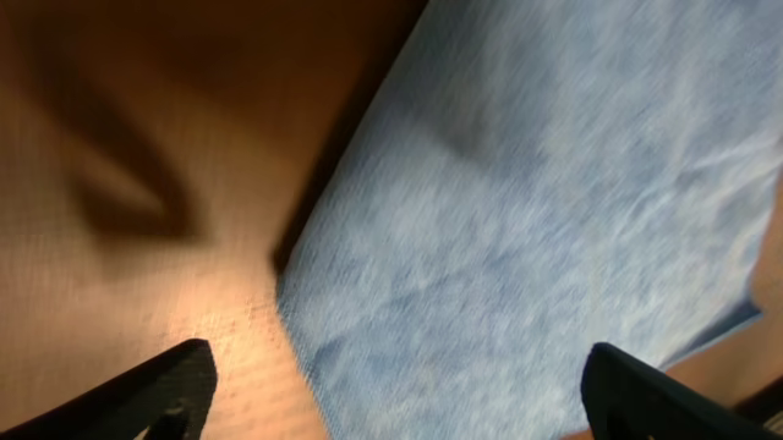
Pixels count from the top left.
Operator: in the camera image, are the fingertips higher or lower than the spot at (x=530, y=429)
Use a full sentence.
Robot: In the camera image, the fingertips appear higher than the spot at (x=530, y=429).
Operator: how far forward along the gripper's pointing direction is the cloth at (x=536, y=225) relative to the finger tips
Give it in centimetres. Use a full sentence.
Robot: The along-axis distance from the fingertips to the cloth works out to 8.3 centimetres.
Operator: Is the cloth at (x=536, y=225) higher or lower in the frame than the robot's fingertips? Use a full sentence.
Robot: In the frame, the cloth at (x=536, y=225) appears higher than the robot's fingertips.
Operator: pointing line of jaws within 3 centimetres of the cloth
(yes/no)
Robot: no
